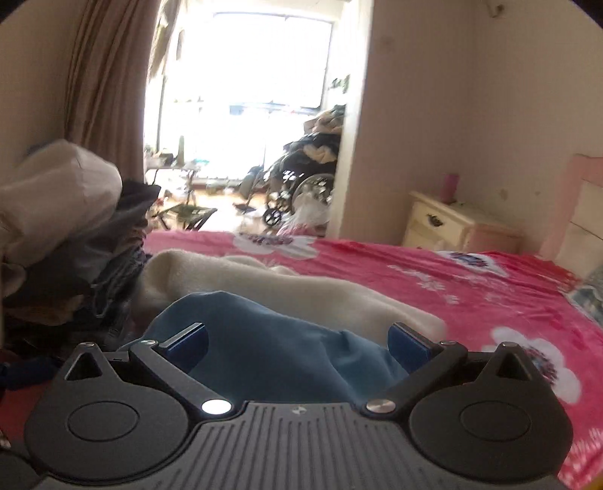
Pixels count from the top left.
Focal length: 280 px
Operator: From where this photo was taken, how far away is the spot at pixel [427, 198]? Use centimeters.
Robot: 128.6 cm
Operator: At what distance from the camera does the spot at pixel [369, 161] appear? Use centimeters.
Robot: 148.1 cm
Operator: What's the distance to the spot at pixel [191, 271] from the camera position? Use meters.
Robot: 0.290 m
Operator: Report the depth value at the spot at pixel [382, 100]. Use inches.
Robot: 53.6 in
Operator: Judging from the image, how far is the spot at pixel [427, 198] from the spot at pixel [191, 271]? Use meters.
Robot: 1.294 m
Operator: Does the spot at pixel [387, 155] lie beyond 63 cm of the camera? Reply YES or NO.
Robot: YES
